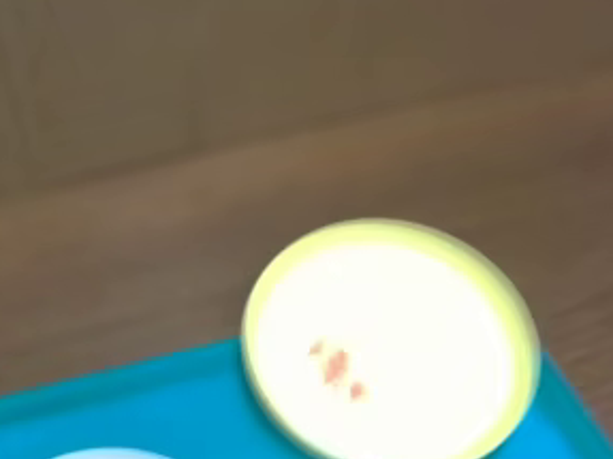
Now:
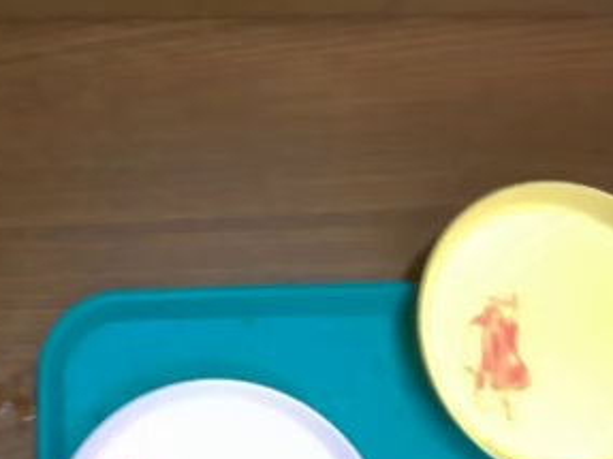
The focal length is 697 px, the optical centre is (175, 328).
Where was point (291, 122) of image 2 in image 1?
[125, 243]
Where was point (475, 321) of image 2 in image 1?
[306, 354]
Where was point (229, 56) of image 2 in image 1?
[67, 207]
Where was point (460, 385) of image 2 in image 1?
[303, 411]
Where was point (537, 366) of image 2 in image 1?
[373, 379]
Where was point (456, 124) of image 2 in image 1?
[266, 211]
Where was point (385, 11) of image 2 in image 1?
[191, 145]
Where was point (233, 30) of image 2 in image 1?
[68, 189]
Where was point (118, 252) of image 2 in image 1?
out of view
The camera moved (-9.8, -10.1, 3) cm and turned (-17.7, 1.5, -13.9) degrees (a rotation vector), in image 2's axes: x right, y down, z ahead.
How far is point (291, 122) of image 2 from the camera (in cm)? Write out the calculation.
Same point in image 1: (125, 243)
Lens distortion: small
Without the rotation = (125, 243) rotated by (17.7, -1.5, 13.9) degrees = (153, -3)
Disparity in x = 153 - 291 = -138 px
Pixels from centre = 153 - 175 = -22 px
Depth = (focal length * move right - pixels from centre * move ahead) / disparity = (697 * (-9.8) - (-22) * 3) / (-138) = (-6830.6 - (-66)) / (-138) = -6764.6 / (-138) = 49.0 cm
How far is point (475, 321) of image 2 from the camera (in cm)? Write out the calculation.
Same point in image 1: (306, 354)
Lens distortion: small
Without the rotation = (306, 354) rotated by (17.7, -1.5, 13.9) degrees = (307, 167)
Disparity in x = 307 - 475 = -168 px
Pixels from centre = 307 - 175 = 132 px
Depth = (focal length * move right - pixels from centre * move ahead) / disparity = (697 * (-9.8) - 132 * 3) / (-168) = (-6830.6 - 396) / (-168) = -7226.6 / (-168) = 43.0 cm
